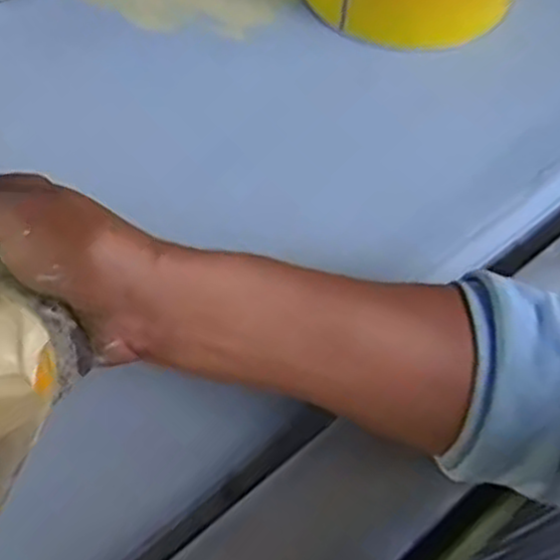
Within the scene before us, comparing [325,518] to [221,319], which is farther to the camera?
[325,518]

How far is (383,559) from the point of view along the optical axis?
0.436 metres

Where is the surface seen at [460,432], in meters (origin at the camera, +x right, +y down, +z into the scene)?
(0.080, 0.067, 0.394)

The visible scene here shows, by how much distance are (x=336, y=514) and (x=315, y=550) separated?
21mm

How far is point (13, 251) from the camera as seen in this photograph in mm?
325

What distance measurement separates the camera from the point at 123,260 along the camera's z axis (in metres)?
0.322

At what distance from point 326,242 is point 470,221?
3.92 inches

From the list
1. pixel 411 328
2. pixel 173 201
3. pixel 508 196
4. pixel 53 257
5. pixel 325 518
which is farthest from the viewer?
pixel 173 201

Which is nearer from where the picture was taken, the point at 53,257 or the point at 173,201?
the point at 53,257

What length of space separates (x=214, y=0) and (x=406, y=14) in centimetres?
14.9

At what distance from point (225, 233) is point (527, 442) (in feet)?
0.903

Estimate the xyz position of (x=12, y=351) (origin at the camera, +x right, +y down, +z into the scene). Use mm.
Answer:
(-112, 30, 321)

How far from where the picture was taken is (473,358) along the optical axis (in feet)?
1.235

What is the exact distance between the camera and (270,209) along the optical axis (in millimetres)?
578

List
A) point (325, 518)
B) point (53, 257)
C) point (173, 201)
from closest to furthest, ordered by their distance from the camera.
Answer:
1. point (53, 257)
2. point (325, 518)
3. point (173, 201)

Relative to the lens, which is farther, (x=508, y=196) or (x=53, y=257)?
(x=508, y=196)

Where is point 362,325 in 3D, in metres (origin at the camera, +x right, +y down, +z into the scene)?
(0.034, 0.018, 0.359)

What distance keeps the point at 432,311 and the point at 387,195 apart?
18.4 cm

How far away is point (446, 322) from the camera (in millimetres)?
378

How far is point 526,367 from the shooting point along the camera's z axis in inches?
14.50

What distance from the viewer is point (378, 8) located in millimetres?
556

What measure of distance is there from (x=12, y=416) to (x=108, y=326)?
0.053 metres

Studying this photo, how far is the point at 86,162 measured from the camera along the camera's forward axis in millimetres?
587
